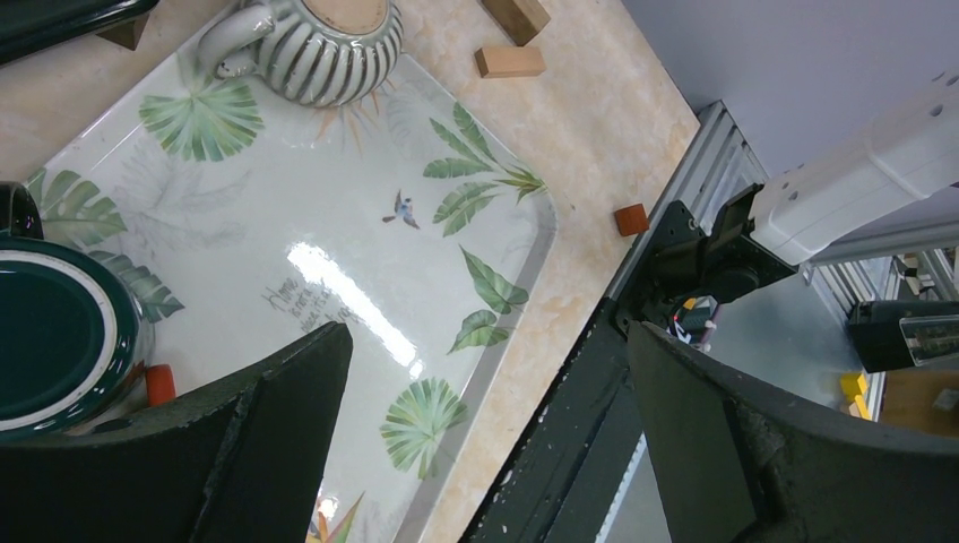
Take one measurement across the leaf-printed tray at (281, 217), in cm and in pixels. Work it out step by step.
Real span ≈ 31.7 cm
Edge pixels: (164, 61), (473, 416)
Span in the image = √((473 - 164)² + (416 - 61)²) = 471 px
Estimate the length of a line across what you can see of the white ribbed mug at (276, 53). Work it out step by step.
Real span ≈ 12.2 cm
Edge pixels: (198, 53), (399, 53)
Span in the image = 399 - 198 = 201 px
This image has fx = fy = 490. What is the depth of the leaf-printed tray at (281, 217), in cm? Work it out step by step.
Distance = focal length · real span / span in the image = 490 · 31.7 / 471 = 33.0 cm
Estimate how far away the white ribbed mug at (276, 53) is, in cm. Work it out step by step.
Distance = focal length · real span / span in the image = 490 · 12.2 / 201 = 29.7 cm
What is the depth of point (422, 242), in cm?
38.9
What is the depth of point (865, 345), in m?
0.789
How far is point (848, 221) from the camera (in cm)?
36.3
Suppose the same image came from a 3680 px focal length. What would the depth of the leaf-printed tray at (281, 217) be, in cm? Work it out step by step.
Distance = focal length · real span / span in the image = 3680 · 31.7 / 471 = 247.7 cm
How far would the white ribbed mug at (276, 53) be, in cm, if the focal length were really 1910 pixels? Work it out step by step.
Distance = focal length · real span / span in the image = 1910 · 12.2 / 201 = 115.9 cm
